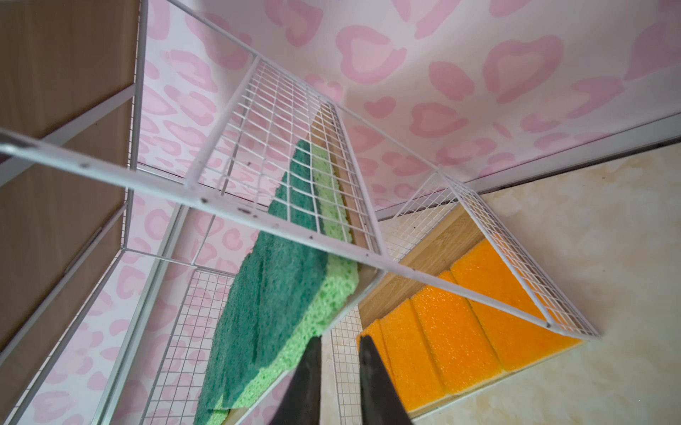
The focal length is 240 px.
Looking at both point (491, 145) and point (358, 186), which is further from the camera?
point (491, 145)

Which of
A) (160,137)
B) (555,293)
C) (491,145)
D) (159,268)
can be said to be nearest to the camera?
(555,293)

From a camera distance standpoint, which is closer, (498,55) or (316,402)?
(316,402)

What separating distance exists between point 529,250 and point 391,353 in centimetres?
22.1

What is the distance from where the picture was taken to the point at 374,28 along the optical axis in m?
0.207

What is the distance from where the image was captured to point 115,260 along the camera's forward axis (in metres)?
0.315

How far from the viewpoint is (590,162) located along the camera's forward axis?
0.829ft

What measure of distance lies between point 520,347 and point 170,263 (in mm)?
704

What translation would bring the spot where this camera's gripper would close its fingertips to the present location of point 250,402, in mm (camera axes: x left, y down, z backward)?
(59, 71, -69)

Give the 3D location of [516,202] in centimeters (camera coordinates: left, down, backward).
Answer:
(-22.1, -1.3, -29.6)

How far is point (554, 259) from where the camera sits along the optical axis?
0.815 ft

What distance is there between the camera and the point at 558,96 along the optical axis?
0.742 ft

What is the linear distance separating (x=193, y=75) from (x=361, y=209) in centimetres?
30.9

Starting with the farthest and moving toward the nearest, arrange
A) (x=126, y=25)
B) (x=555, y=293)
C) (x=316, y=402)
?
(x=555, y=293) → (x=126, y=25) → (x=316, y=402)

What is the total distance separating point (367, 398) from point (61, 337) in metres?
0.343

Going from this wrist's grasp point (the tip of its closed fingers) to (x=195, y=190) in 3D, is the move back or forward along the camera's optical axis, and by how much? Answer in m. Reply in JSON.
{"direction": "back", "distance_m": 0.028}

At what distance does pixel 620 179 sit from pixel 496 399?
0.240 meters

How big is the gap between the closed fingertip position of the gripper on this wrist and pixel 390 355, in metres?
0.306

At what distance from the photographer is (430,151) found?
0.337 metres

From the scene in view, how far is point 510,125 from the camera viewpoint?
0.880 feet

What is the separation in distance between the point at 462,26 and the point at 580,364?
0.292 metres

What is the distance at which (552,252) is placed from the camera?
25.2 cm

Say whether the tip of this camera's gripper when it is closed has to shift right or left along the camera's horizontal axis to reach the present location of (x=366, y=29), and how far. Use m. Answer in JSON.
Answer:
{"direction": "right", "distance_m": 0.026}

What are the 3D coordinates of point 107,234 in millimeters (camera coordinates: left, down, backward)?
(254, 21, -261)

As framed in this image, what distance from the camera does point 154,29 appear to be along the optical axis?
0.253 m

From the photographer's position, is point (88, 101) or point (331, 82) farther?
point (331, 82)

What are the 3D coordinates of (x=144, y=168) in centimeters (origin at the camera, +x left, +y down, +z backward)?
(47.1, -10.4, -57.8)
